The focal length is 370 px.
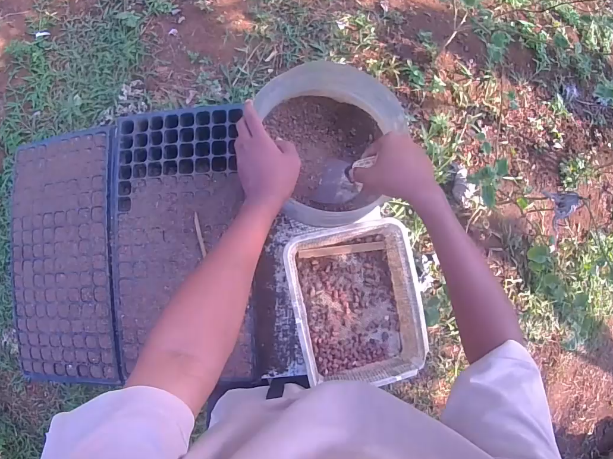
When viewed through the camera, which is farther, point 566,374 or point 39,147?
point 566,374

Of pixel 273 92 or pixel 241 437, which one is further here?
pixel 273 92

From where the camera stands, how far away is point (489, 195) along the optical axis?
754mm

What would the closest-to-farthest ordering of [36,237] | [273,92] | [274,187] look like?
[274,187] → [273,92] → [36,237]

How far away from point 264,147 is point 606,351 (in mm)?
2179

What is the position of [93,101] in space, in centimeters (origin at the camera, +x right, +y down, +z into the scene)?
(-94.3, -59.6, 137.3)

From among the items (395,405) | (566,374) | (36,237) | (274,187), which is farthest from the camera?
(566,374)

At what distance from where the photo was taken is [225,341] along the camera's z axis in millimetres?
312

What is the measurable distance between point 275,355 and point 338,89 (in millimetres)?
494

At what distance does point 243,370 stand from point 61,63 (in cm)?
171.9

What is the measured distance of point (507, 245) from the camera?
4.487 ft

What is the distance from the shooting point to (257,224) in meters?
0.41

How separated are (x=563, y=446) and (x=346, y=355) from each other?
1810mm

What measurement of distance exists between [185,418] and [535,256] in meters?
0.68

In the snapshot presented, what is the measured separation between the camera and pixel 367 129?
65.3cm

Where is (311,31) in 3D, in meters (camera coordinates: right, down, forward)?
(0.037, -0.869, 1.435)

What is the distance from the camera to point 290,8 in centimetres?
143.4

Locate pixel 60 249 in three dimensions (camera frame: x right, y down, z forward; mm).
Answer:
(-496, 35, 618)

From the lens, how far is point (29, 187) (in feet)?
2.04

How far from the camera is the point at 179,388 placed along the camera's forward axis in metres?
0.25

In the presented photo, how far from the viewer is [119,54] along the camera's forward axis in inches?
54.21

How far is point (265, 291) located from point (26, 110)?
61.24 inches

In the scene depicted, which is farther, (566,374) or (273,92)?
(566,374)
